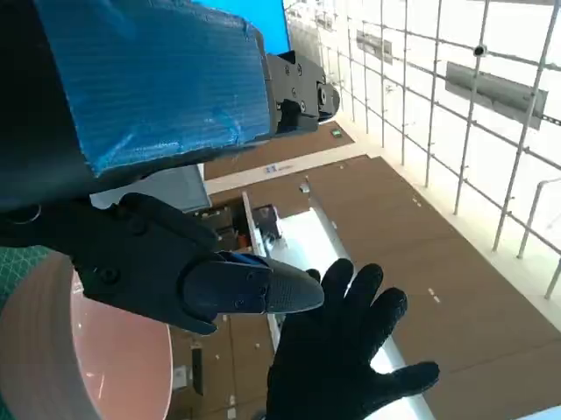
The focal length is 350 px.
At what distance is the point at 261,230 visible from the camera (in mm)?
3522

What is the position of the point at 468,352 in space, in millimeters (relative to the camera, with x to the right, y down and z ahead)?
(1155, 857, 2080)

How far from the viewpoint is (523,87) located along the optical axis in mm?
2524

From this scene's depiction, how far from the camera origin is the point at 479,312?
7.459 ft

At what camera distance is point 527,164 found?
269.4 cm

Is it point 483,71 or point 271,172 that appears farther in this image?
point 271,172

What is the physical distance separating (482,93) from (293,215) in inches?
79.69

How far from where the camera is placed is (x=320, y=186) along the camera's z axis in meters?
3.732

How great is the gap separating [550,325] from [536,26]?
2015 mm

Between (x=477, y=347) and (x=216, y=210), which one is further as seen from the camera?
(x=216, y=210)

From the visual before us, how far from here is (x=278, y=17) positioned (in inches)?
42.07

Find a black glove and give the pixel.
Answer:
(343, 358)

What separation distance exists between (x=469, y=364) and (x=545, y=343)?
498 millimetres

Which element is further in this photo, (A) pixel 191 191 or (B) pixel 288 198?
(B) pixel 288 198

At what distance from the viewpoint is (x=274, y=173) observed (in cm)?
426.6

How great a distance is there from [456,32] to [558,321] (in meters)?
2.459

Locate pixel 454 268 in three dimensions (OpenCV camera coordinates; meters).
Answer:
(1.333, 0.427, 2.601)

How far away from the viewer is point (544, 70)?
238.0cm
